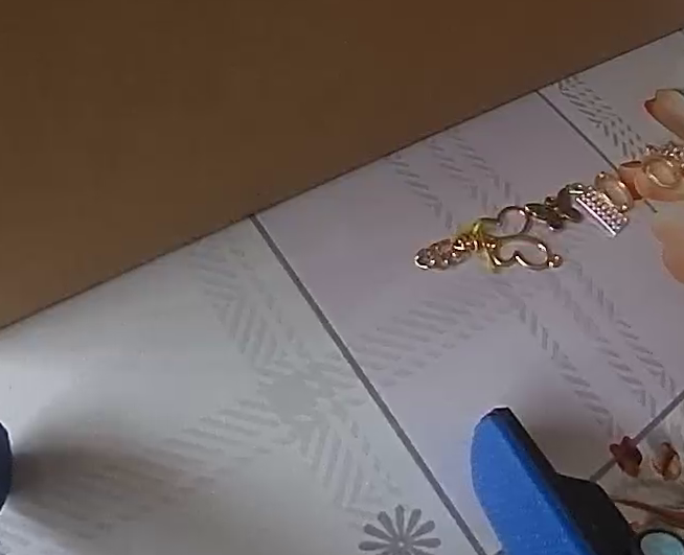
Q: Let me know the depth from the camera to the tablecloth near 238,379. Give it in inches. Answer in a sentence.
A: I'd say 5.0 inches.
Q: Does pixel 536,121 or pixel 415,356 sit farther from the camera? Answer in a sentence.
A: Pixel 536,121 is more distant.
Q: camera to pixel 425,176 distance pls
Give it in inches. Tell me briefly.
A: Depth: 6.3 inches.
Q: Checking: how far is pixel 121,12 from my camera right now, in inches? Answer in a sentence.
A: I'd estimate 3.2 inches.
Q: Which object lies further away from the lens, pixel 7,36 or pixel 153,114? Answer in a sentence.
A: My answer is pixel 153,114.
